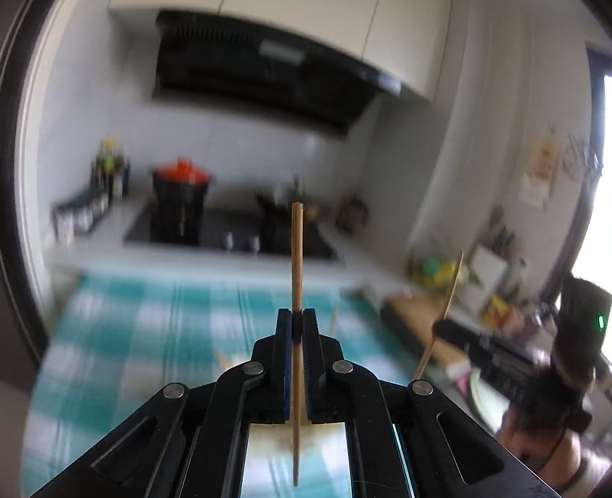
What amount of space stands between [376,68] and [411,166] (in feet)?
1.42

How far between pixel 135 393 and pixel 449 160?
47.14 inches

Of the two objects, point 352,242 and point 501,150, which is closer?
point 501,150

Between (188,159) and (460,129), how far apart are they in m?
1.16

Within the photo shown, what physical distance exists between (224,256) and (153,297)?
0.807ft

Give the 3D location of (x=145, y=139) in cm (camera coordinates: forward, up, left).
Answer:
(87.4, 47.3, 67.9)

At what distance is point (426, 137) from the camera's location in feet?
2.96

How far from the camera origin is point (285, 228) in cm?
95.7

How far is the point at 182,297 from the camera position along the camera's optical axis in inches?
23.05

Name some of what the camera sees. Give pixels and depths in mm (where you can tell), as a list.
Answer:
- wooden chopstick [297,250]
- red lid [183,173]: 738 mm

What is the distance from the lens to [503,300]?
2.661ft

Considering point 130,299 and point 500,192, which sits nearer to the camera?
point 130,299

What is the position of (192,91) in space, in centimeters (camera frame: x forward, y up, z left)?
(79.1, 61.2, 43.1)

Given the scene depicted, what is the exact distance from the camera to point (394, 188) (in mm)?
1072

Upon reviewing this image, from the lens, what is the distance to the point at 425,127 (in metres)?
0.90

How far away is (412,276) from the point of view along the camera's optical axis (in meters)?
1.00

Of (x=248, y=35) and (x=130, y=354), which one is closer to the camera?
(x=130, y=354)

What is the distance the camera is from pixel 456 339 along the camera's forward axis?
0.610ft
